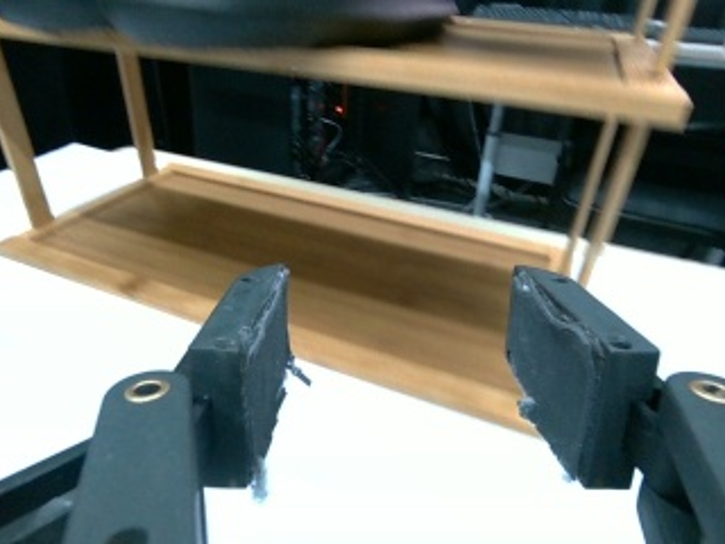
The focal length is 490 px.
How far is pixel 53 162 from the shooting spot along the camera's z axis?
1.932 ft

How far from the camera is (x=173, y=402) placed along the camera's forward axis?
0.064m

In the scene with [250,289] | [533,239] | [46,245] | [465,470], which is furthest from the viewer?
[533,239]

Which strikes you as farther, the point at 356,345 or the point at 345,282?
the point at 345,282

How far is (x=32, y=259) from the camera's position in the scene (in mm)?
399

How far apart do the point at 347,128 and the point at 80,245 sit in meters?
1.683

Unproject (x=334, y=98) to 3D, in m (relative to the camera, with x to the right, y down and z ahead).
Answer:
(-0.114, -0.698, 1.980)

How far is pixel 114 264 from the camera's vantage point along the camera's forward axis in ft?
1.316

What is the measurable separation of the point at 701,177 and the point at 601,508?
49.12 inches

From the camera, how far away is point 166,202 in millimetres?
501

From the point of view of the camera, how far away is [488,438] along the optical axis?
0.925ft

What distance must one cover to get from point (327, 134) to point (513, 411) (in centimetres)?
184.1

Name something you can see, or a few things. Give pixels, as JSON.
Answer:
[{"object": "slippers", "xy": [252, 19]}]

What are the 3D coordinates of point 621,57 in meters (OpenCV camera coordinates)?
(0.139, -0.115, 0.264)

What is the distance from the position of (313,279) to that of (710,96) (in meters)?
1.018

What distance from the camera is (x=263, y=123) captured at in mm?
1623

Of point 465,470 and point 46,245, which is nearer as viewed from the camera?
point 465,470

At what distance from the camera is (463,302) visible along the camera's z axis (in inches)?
14.98
